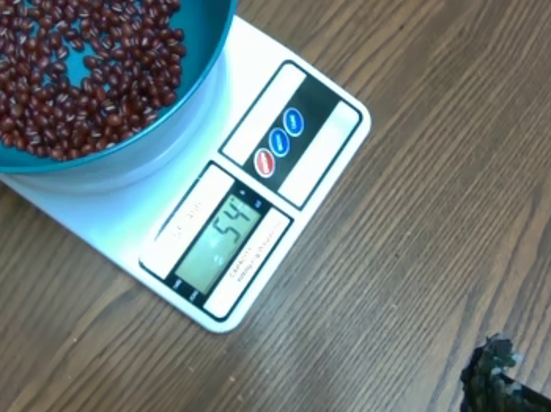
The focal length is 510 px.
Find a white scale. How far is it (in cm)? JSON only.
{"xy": [194, 205], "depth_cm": 27.0}
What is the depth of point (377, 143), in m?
0.302
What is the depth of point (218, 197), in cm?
27.2
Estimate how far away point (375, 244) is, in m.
0.290
